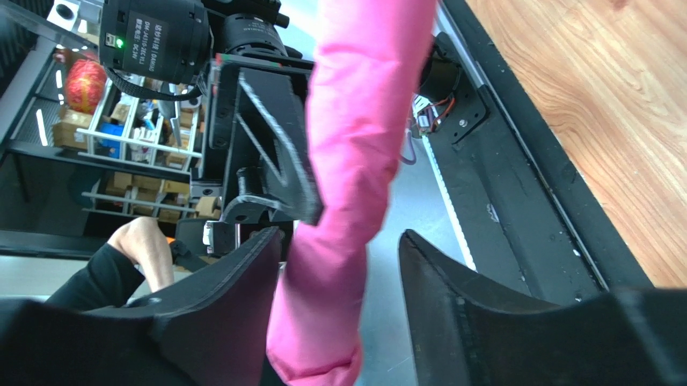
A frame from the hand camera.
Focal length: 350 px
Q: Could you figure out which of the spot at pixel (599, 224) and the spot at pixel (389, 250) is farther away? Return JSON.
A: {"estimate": "spot at pixel (389, 250)"}
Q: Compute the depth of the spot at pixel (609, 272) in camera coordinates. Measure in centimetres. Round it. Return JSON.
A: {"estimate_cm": 32}
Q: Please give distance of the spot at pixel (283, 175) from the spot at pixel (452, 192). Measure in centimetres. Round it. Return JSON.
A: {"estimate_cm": 39}
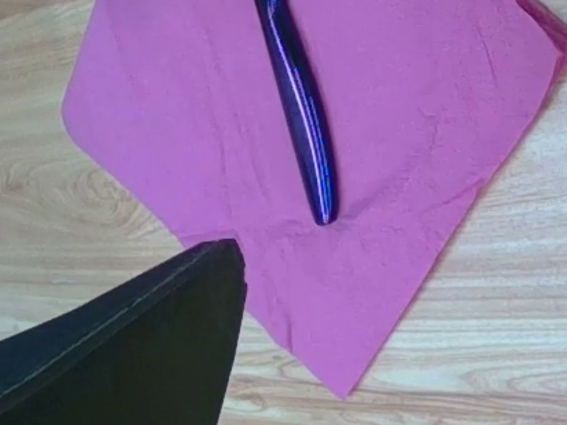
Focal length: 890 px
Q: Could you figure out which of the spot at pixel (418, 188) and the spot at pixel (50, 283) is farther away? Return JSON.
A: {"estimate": "spot at pixel (50, 283)"}
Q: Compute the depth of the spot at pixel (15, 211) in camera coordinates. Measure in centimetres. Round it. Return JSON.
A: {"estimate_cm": 53}
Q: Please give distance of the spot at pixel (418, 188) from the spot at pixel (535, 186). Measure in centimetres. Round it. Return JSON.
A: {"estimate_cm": 5}
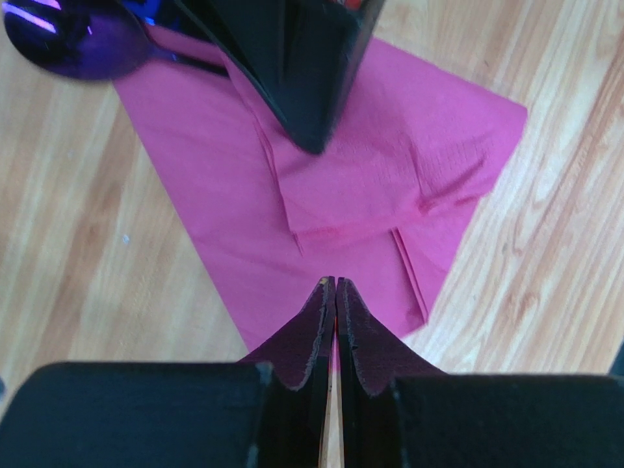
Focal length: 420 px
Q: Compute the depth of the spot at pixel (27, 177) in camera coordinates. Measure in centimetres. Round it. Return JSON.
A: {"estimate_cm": 20}
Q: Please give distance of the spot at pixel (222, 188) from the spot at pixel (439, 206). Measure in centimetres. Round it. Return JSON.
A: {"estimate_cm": 10}
